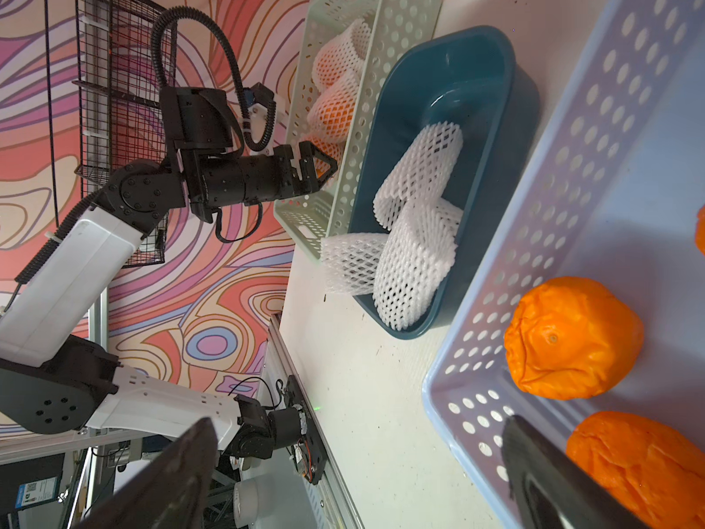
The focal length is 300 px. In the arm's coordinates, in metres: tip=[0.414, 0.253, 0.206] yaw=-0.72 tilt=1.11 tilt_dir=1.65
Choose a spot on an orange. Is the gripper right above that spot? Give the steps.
Orange: at (574, 335)
Spot straight below the gripper: (562, 389)
Error right in the image ≈ 0.012 m
Error up in the image ≈ 0.029 m
Image right, in the arm's axes = (cos(yaw), sin(yaw)) = (cos(-0.72), sin(-0.72)) = (0.752, -0.659)
Image up, in the arm's axes = (-sin(yaw), cos(yaw)) = (0.659, 0.752)
Move = error right × image right + error up × image up = 0.012 × (0.752, -0.659) + 0.029 × (0.659, 0.752) = (0.028, 0.014) m
New position = tip + move = (0.414, 0.253) + (0.028, 0.014) = (0.442, 0.267) m
Length of the move = √(0.028² + 0.014²) = 0.031 m
Lined up (within 0.02 m)? 0.031 ≥ 0.02, so no
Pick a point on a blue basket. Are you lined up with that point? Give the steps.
Blue basket: at (457, 80)
Spot straight below the gripper: (562, 389)
Error right in the image ≈ -0.073 m
Error up in the image ≈ 0.263 m
Image right, in the arm's axes = (cos(yaw), sin(yaw)) = (cos(-0.72), sin(-0.72)) = (0.752, -0.659)
Image up, in the arm's axes = (-sin(yaw), cos(yaw)) = (0.659, 0.752)
Move = error right × image right + error up × image up = -0.073 × (0.752, -0.659) + 0.263 × (0.659, 0.752) = (0.118, 0.246) m
New position = tip + move = (0.414, 0.253) + (0.118, 0.246) = (0.532, 0.499) m
Length of the move = √(0.118² + 0.246²) = 0.273 m
Lined up (within 0.02 m)? 0.273 ≥ 0.02, so no
